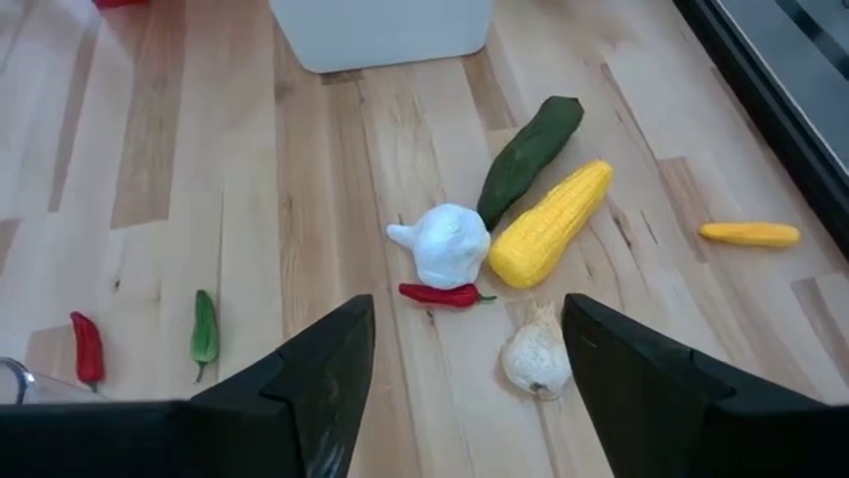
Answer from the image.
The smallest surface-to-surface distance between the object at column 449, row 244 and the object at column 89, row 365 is 20.7 cm.
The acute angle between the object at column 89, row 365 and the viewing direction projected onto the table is 23 deg.
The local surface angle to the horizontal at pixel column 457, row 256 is 55 deg.
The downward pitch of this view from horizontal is 63 deg.
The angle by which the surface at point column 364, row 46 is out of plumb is 4 deg.
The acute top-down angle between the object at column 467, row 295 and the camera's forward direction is 86 deg.
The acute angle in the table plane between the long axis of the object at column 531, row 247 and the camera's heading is 51 deg.
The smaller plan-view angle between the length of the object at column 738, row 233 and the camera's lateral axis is 6 deg.
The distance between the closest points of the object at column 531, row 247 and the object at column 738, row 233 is 7.3 cm.
